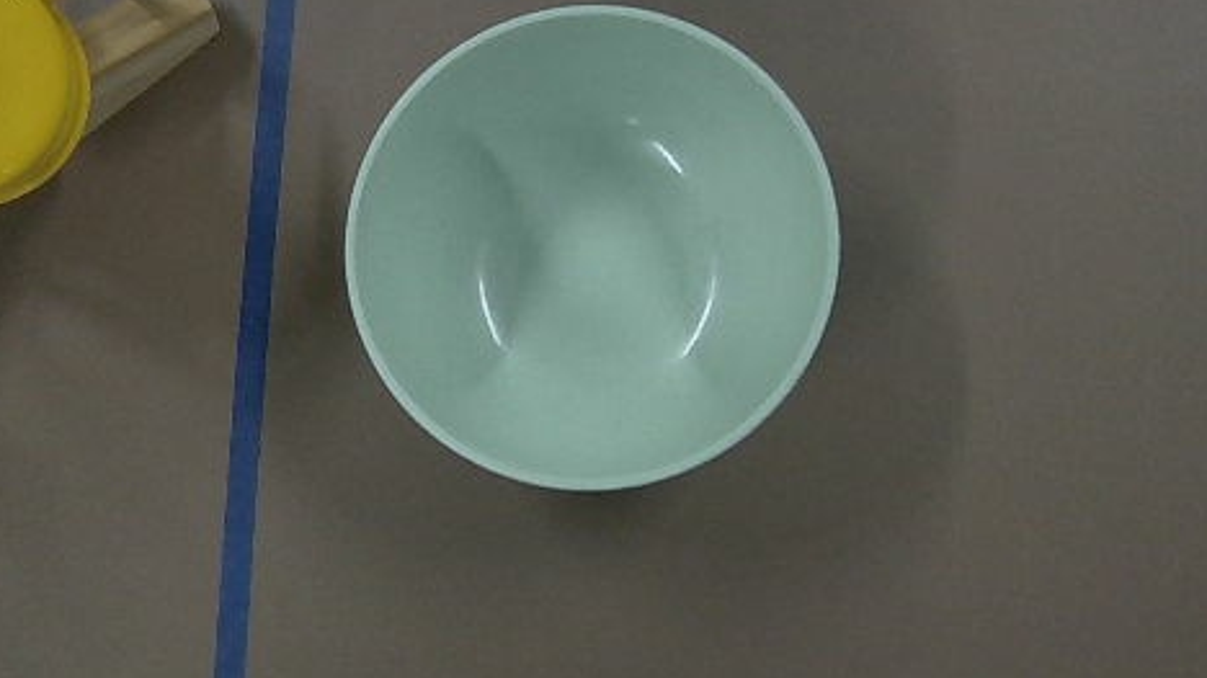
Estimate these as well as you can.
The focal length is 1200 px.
How broad is the pale green bowl?
1. 13 cm
2. 22 cm
3. 38 cm
4. 8 cm
1.
